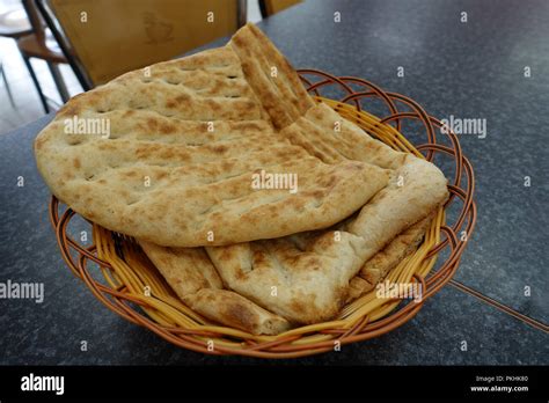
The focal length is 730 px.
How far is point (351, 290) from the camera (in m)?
0.50
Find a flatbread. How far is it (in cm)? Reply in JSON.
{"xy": [191, 161], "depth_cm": 55.2}
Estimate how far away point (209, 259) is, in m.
0.52
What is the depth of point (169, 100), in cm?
57.9
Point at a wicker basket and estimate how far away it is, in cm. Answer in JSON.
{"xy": [356, 320], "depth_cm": 46.1}
